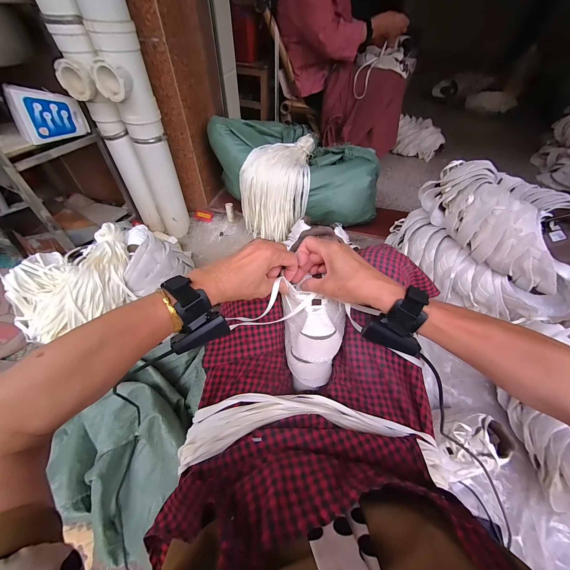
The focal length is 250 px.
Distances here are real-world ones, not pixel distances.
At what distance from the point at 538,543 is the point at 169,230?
144.0 centimetres

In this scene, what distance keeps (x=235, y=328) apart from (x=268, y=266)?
5.07 inches

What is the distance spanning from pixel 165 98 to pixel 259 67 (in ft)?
1.939

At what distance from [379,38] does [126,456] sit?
1.685 meters

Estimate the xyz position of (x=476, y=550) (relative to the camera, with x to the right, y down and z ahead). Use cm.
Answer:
(13.6, 18.9, 17.5)

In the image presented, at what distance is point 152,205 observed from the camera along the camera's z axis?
104.0 centimetres

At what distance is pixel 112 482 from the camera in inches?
22.09

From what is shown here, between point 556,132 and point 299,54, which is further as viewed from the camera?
point 556,132

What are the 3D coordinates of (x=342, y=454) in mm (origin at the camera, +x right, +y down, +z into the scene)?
(65, 190, 277)

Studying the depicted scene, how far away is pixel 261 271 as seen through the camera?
0.316 metres

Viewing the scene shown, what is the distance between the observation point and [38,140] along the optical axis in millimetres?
773

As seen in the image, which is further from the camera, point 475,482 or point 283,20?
point 283,20

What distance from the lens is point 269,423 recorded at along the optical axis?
31.9cm

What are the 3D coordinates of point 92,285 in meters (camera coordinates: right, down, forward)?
(-0.478, 0.000, 0.611)

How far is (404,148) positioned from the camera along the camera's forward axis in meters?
1.421

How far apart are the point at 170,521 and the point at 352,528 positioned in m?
0.209

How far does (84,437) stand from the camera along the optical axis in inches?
23.19

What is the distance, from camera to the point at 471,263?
0.658m

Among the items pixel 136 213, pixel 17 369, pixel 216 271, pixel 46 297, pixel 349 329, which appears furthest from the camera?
pixel 136 213

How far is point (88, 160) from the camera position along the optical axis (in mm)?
1110

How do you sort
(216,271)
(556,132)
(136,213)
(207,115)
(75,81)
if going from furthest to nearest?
(556,132), (136,213), (207,115), (75,81), (216,271)

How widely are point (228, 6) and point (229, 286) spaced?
1.265 meters

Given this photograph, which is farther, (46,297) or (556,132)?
(556,132)
